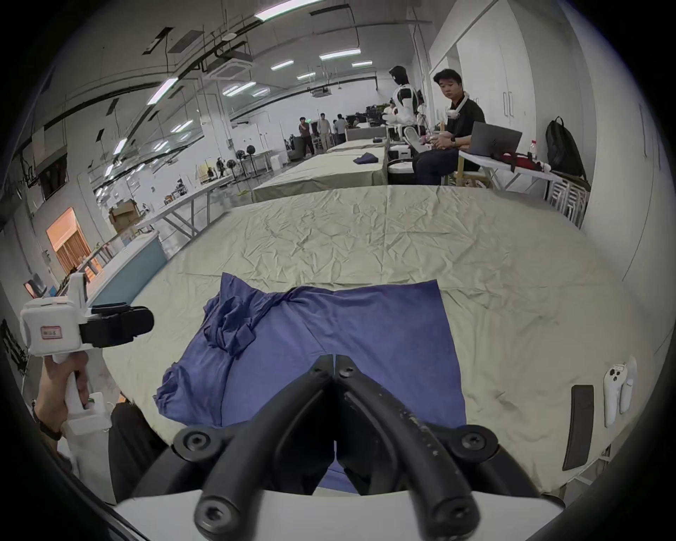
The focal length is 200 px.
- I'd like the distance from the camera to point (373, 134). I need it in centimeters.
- 441.7 cm.
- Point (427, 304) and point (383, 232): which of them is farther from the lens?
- Point (383, 232).
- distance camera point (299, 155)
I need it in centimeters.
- 644.7 cm.
